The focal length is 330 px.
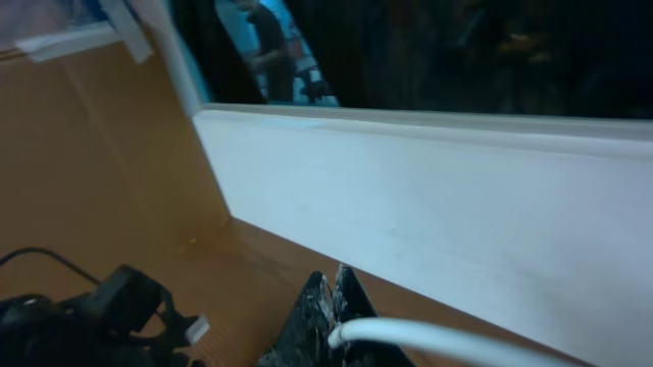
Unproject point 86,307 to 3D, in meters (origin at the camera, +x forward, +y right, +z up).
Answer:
(0.372, -0.270, -0.142)

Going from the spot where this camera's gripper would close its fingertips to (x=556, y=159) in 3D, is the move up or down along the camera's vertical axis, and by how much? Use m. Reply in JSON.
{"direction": "up", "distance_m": 0.063}

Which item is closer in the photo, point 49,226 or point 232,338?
point 232,338

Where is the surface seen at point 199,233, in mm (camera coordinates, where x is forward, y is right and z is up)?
(1038, -390, -163)

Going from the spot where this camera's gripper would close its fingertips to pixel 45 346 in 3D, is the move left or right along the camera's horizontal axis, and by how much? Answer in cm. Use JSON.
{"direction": "left", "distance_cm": 26.0}

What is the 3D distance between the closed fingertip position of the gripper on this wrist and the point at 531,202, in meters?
0.45

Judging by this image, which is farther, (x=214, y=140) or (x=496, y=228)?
(x=214, y=140)

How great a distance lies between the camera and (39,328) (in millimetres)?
303

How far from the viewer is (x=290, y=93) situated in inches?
30.08

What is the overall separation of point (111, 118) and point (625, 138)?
96.6 centimetres

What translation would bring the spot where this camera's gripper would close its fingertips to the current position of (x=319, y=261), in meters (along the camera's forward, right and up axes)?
(0.745, -0.009, -0.166)

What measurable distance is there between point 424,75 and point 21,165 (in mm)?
843

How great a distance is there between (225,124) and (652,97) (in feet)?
2.64

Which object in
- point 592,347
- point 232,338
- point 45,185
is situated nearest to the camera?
point 592,347

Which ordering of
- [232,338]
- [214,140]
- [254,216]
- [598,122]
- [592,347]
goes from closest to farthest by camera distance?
[598,122]
[592,347]
[232,338]
[214,140]
[254,216]

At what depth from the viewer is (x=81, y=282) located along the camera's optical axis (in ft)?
2.67

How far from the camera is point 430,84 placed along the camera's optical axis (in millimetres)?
583

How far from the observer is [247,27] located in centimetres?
75.6

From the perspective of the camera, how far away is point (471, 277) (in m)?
0.57

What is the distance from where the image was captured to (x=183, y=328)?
462 millimetres

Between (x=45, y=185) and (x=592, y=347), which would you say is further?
(x=45, y=185)

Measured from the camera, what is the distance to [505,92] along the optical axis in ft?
1.69

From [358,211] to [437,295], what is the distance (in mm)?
224

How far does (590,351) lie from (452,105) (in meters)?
0.43

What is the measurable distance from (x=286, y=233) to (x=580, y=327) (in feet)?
2.17

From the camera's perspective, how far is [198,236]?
3.401 ft

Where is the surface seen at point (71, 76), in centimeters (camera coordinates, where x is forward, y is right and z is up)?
(73.5, -56.5, 23.7)
